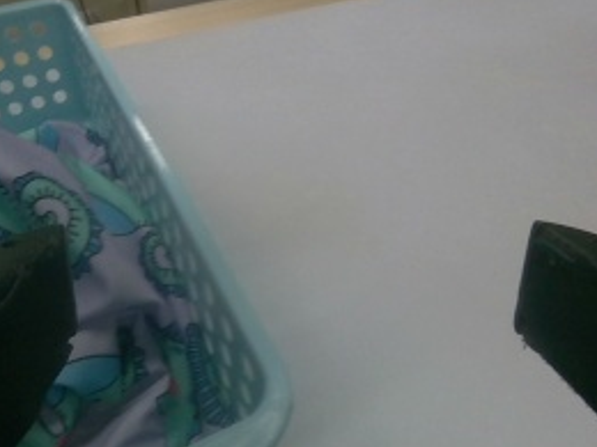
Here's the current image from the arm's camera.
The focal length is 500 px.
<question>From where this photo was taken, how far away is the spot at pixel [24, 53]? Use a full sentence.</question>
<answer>The camera sees the spot at pixel [24, 53] at a depth of 29.3 cm.</answer>
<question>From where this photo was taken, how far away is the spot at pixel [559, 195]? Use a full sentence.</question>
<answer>The camera sees the spot at pixel [559, 195] at a depth of 32.5 cm.</answer>
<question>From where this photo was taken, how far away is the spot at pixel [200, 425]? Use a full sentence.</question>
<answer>The camera sees the spot at pixel [200, 425] at a depth of 19.8 cm.</answer>
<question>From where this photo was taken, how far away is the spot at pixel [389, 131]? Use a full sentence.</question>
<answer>The camera sees the spot at pixel [389, 131] at a depth of 35.8 cm.</answer>
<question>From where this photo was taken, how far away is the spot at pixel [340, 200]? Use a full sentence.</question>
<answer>The camera sees the spot at pixel [340, 200] at a depth of 30.7 cm.</answer>
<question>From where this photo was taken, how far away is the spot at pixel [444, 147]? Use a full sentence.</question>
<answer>The camera sees the spot at pixel [444, 147] at a depth of 34.9 cm.</answer>
